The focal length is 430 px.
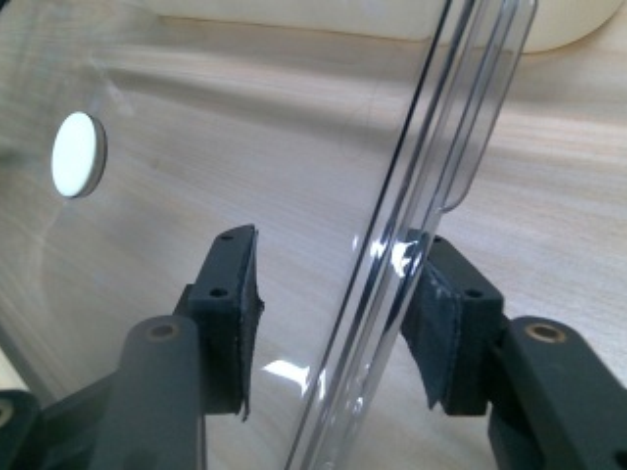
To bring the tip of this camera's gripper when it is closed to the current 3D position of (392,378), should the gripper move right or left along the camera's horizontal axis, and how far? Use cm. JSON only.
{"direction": "right", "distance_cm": 2.0}

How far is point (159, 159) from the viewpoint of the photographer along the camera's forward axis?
21.9 centimetres

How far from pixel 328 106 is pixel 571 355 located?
0.487 ft

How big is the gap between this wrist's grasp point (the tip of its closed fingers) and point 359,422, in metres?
0.051

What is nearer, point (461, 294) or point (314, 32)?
point (461, 294)

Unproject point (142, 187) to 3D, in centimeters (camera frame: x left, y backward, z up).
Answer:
(8.8, -21.4, 2.5)

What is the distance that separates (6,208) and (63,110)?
0.259 ft

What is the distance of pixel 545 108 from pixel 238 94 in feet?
0.458

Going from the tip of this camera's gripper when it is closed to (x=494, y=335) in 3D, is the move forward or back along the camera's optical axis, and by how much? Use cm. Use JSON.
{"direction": "back", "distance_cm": 4.0}

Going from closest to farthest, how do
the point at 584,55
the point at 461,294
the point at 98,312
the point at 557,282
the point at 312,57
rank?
the point at 461,294, the point at 557,282, the point at 584,55, the point at 98,312, the point at 312,57

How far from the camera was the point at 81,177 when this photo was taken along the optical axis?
0.233 meters

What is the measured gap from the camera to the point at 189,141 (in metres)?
0.217

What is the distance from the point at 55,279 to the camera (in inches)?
8.28

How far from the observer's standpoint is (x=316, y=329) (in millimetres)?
143

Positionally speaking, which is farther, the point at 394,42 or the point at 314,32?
the point at 314,32

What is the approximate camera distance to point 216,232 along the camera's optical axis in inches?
7.12

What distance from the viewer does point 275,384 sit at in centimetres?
14.0

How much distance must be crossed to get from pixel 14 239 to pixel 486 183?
25.6 cm

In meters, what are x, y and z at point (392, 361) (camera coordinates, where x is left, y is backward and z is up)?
(-0.021, -0.115, -0.034)

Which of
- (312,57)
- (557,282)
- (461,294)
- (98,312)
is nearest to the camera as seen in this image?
(461,294)

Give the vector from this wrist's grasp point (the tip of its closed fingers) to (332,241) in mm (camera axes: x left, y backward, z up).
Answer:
(-4, -44, 4)

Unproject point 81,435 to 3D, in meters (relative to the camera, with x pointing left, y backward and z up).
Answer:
(0.033, -0.058, -0.029)

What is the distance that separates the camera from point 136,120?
0.245 m

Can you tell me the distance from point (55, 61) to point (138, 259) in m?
0.244

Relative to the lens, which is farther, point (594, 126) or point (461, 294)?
point (594, 126)

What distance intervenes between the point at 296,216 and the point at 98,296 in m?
0.102

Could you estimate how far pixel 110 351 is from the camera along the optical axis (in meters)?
0.174
